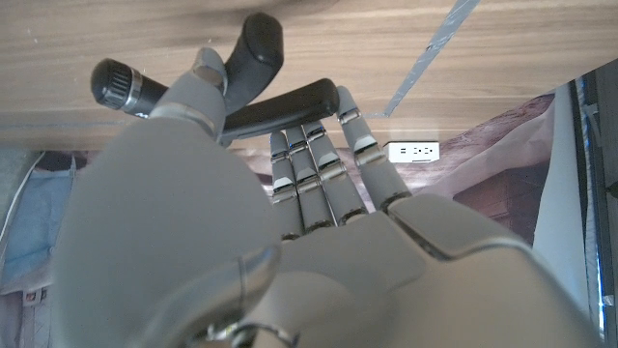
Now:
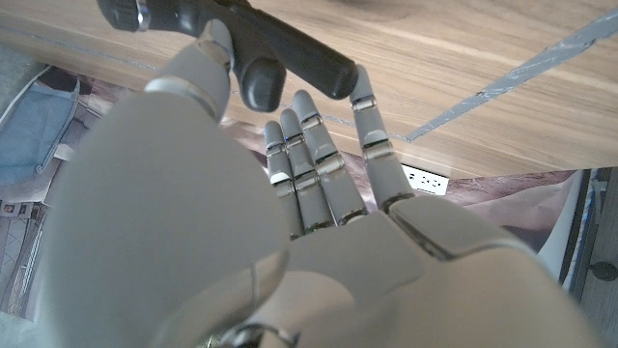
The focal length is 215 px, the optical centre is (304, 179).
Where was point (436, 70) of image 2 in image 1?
[383, 38]
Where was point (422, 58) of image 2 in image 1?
[367, 32]
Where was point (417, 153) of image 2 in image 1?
[401, 125]
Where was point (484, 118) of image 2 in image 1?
[443, 70]
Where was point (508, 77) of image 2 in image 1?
[446, 25]
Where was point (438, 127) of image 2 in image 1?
[408, 92]
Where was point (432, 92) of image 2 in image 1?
[388, 60]
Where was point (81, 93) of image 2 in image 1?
[78, 168]
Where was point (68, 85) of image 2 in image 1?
[64, 164]
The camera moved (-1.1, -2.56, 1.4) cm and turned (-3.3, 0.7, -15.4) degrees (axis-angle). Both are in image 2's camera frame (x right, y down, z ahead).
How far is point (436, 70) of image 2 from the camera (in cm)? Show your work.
Same point in image 1: (383, 38)
Lens distortion: small, but non-square pixels can throw off triangulation
Depth ≈ 20.3 cm
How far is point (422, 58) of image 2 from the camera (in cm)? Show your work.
Same point in image 1: (367, 32)
Lens distortion: small, but non-square pixels can throw off triangulation
Depth ≈ 19.6 cm
